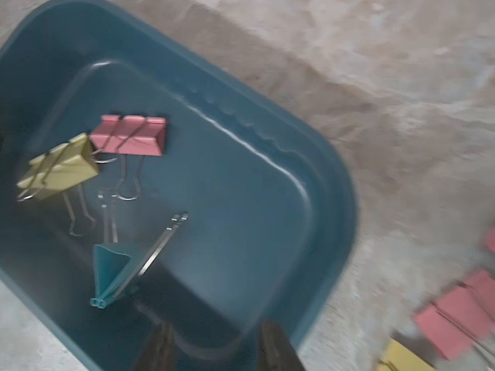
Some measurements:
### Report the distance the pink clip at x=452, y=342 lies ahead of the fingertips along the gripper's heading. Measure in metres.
0.06 metres along the approach axis.

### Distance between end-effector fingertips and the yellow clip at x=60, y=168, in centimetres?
About 19 centimetres.

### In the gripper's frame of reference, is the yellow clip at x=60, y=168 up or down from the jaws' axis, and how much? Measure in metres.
It's 0.04 metres down.

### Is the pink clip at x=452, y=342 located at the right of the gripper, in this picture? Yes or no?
yes

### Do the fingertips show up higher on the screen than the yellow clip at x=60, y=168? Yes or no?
No.

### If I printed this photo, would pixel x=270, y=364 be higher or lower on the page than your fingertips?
In the photo, pixel x=270, y=364 appears lower than the fingertips.

